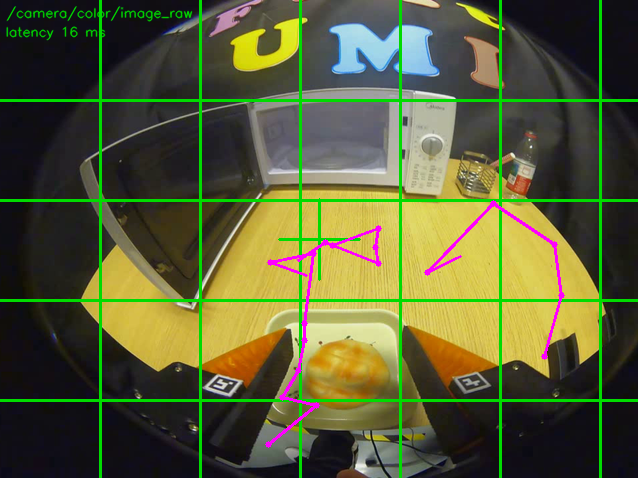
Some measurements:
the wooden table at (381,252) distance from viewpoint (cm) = 30.0
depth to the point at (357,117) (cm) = 35.4
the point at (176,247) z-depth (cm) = 22.7
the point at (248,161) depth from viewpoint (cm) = 41.7
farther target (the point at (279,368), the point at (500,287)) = point at (500,287)
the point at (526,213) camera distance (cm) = 33.0
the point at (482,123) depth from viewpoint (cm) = 46.7
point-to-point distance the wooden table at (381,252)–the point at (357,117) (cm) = 29.8
